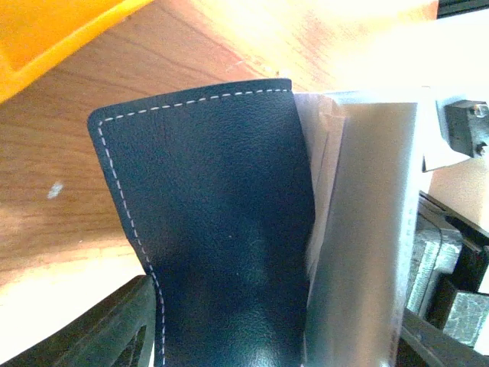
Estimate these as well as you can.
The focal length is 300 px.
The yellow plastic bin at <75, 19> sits 89 mm from the gripper's fingertips.
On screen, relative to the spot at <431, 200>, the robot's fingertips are lower.
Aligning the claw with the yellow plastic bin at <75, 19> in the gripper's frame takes 42 mm to the left and 78 mm up.
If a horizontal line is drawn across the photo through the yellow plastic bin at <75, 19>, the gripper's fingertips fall below it.
